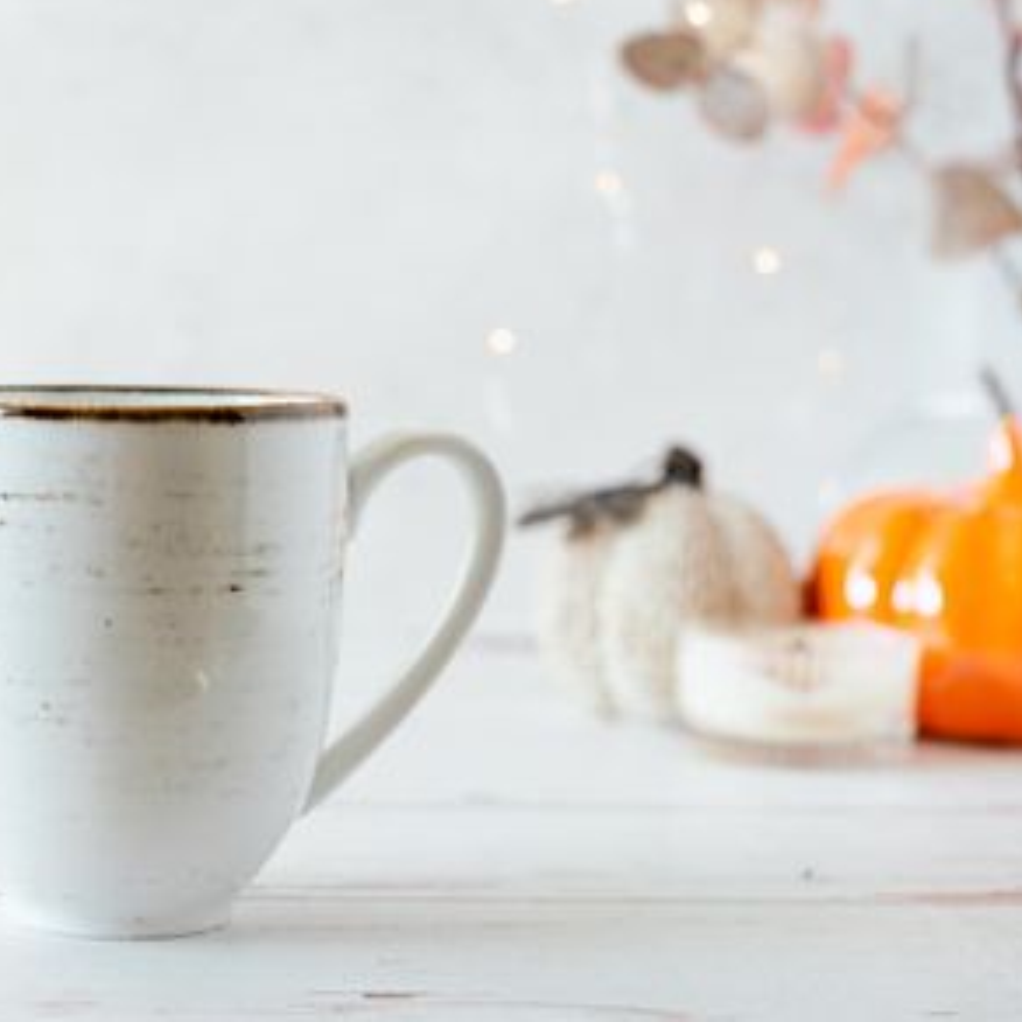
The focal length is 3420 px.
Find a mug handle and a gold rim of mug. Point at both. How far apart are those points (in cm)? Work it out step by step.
Mug handle: pixel (453, 610), depth: about 74.2 cm
Gold rim of mug: pixel (127, 404), depth: about 72.7 cm
Offset across the image: about 8.4 cm
Depth offset = 74.2 - 72.7 = 1.5 cm
Total distance = sqrt(offset across the image^2 + depth offset^2) = sqrt(8.4^2 + 1.5^2) = 8.5 cm
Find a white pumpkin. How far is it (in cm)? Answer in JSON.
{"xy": [656, 586], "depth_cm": 91.9}
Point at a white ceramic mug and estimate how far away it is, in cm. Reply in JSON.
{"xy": [141, 631], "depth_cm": 68.4}
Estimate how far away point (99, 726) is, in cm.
68.5
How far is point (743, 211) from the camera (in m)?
1.134
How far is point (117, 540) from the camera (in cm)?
68.3
